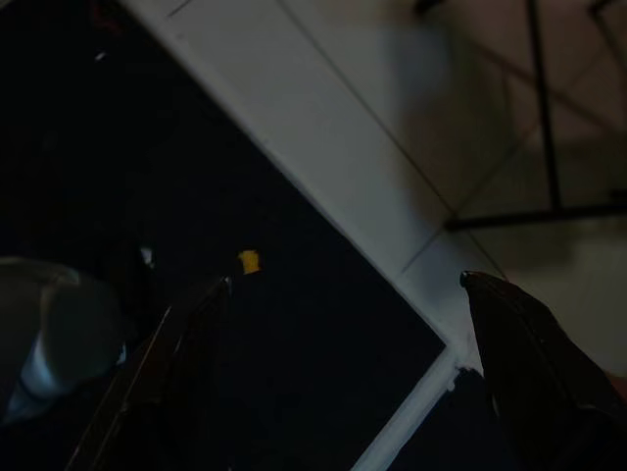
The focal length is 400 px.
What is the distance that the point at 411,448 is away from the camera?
634mm

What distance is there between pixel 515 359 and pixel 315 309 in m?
0.565

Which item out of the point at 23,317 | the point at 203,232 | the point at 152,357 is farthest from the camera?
the point at 203,232

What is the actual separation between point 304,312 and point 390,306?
15.2 cm

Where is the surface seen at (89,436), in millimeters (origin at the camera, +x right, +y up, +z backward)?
(-36, -33, -64)

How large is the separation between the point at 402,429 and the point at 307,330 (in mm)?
219

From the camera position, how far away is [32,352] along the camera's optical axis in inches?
9.24

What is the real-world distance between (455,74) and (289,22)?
35.1 centimetres

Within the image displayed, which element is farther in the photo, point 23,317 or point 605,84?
point 605,84

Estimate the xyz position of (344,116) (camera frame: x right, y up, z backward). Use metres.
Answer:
(0.053, 0.199, -0.689)

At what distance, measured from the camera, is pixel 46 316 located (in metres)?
0.245

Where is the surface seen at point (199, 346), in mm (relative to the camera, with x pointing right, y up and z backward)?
(-24, -24, -83)

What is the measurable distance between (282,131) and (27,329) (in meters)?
0.485

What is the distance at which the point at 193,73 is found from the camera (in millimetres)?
610

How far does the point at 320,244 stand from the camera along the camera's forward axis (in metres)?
0.647

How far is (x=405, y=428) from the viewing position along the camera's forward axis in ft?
2.068

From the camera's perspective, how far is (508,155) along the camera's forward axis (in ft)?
2.639

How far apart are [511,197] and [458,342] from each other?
1.046 feet

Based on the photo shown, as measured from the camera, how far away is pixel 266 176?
630mm

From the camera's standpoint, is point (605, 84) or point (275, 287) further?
point (605, 84)

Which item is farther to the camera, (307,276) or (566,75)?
(566,75)

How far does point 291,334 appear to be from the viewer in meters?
0.622

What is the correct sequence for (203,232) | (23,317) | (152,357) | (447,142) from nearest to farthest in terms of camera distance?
(152,357) < (23,317) < (203,232) < (447,142)
